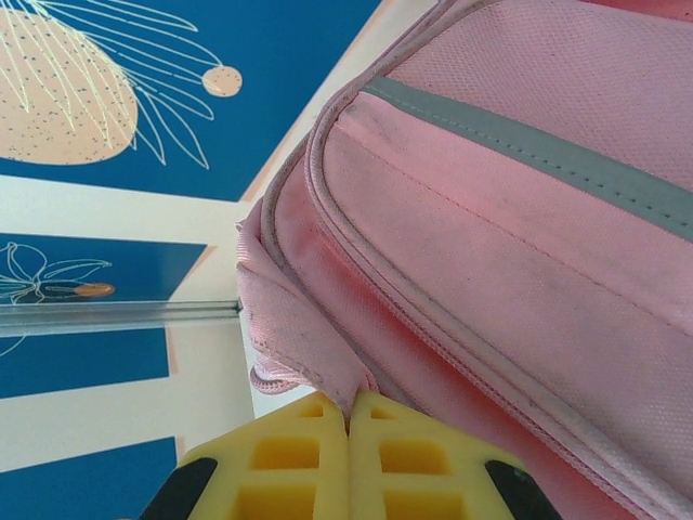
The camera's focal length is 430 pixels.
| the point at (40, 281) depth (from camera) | 63.8 centimetres. |
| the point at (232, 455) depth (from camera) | 6.5 centimetres. |
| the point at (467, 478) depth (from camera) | 5.9 centimetres. |
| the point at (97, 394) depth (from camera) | 73.4 centimetres. |
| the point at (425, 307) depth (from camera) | 12.1 centimetres. |
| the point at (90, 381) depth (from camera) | 73.6 centimetres. |
